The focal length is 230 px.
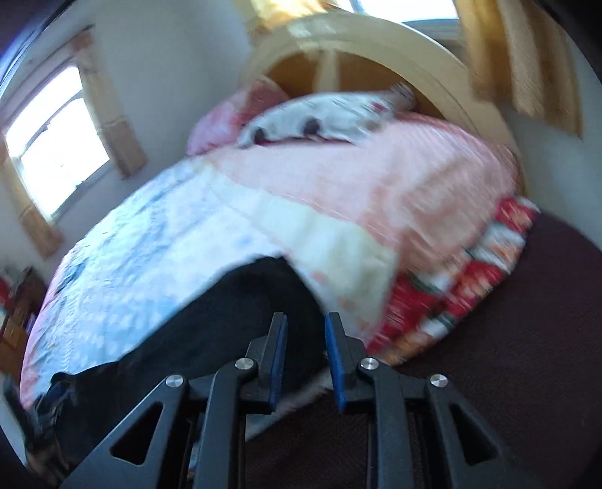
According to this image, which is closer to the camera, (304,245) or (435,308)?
(435,308)

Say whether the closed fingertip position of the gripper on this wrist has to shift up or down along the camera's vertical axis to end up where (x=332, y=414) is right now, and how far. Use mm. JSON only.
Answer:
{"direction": "down", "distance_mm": 93}

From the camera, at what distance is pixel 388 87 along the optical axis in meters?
0.611

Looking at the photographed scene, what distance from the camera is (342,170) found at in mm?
372

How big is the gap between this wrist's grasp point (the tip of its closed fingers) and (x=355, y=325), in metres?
0.069

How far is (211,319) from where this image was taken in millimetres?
199

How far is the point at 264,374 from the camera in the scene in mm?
73

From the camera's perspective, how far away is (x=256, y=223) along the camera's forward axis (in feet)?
1.108

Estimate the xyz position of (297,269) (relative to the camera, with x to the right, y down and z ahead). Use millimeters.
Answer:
(-5, 10, 217)

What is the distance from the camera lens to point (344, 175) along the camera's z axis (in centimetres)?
34.9

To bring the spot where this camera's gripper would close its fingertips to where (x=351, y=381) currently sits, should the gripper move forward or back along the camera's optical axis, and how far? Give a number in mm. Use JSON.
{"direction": "back", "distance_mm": 60}

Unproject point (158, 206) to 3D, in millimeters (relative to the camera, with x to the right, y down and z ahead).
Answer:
(-522, -191, 704)

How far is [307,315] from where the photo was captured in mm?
177

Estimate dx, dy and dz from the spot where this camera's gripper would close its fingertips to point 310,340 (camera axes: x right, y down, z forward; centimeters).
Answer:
(0.4, 2.5, 3.8)

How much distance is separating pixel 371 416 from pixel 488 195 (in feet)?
1.124

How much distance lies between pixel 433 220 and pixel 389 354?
0.145 meters

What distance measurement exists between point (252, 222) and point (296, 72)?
1.021 meters

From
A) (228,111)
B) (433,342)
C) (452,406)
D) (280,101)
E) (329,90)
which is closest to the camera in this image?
(452,406)

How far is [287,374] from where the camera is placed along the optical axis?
0.154 m

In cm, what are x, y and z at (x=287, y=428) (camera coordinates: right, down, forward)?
(-1.4, 14.5, 15.9)

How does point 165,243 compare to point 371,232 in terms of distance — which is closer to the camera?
point 371,232

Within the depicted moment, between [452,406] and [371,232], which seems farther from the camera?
[371,232]

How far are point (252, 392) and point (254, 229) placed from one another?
277mm

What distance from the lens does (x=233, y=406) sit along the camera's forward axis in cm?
5.6

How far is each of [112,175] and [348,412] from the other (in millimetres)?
2554

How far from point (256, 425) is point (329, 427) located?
0.062m

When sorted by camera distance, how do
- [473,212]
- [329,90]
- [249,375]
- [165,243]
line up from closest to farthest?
[249,375] < [473,212] < [165,243] < [329,90]
